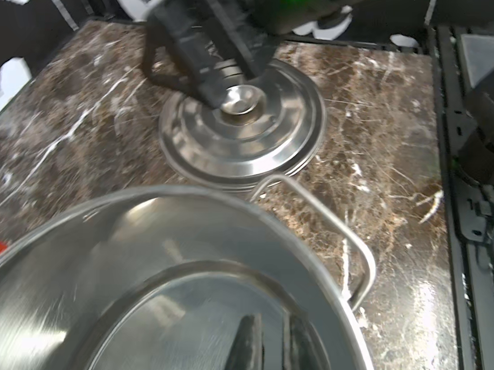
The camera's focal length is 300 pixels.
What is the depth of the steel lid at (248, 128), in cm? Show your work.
Actual size ≈ 25.6 cm
Opposite edges: (166, 157), (324, 103)
Size in pixels = sqrt((324 - 166)^2 + (157 - 103)^2) = 167 px
Depth = focal length * actual size / size in pixels = 300 * 25.6 / 167 = 46.0 cm
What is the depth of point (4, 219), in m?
0.402
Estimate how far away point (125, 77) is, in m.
0.551
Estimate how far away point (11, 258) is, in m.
0.199
